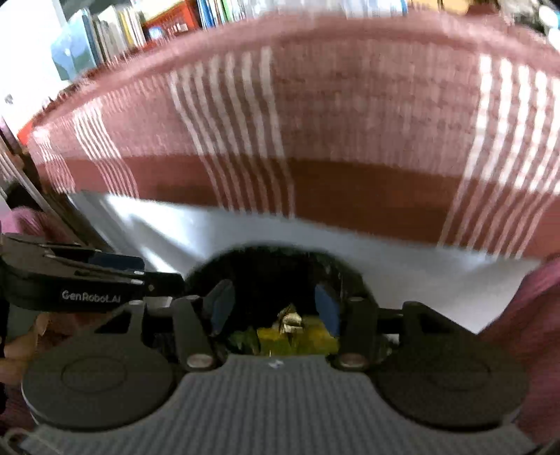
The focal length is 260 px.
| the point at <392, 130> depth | 5 inches |
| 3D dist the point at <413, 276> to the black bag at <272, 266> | 7 inches |
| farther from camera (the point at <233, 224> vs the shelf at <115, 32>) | the shelf at <115, 32> |
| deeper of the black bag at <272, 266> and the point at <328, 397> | the black bag at <272, 266> |
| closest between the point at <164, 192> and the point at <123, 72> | the point at <164, 192> |
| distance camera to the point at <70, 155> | 12 inches |
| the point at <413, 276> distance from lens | 11 inches |
